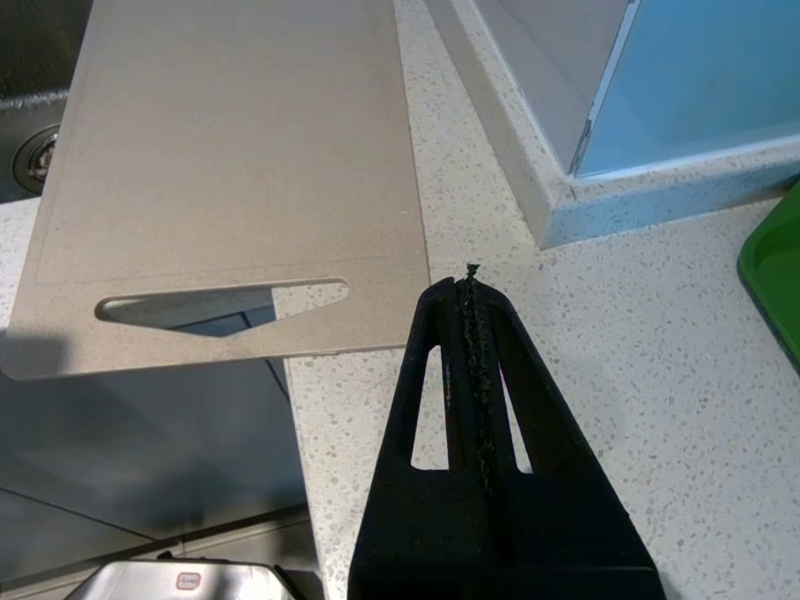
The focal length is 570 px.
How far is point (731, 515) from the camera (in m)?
0.279
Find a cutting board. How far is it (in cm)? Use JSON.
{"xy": [233, 185], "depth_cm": 37.6}
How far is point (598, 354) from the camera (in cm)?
32.2
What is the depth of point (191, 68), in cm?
42.8
